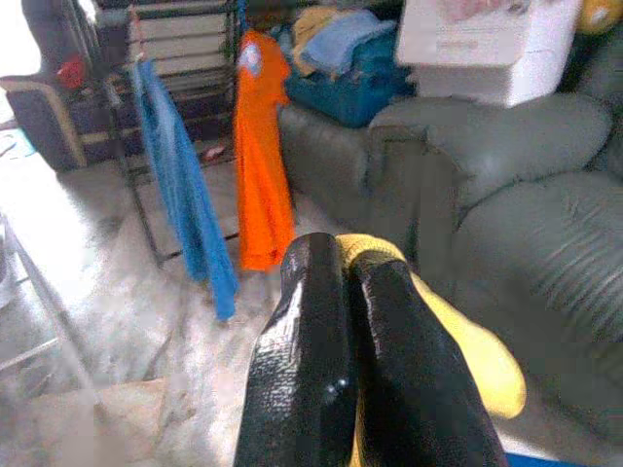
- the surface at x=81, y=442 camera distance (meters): 0.833
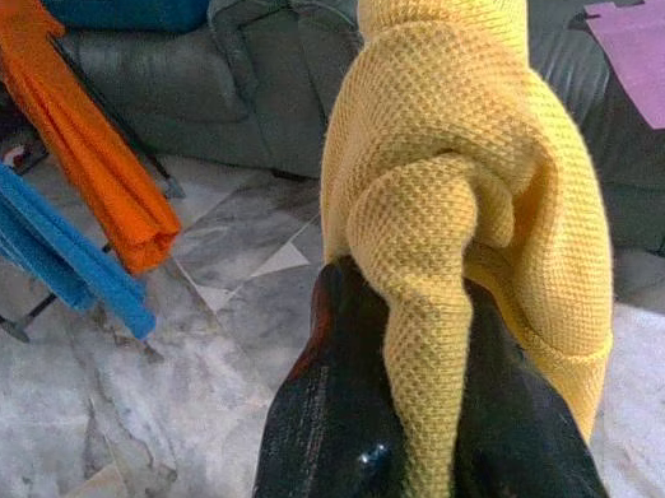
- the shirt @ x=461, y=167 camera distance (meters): 0.062
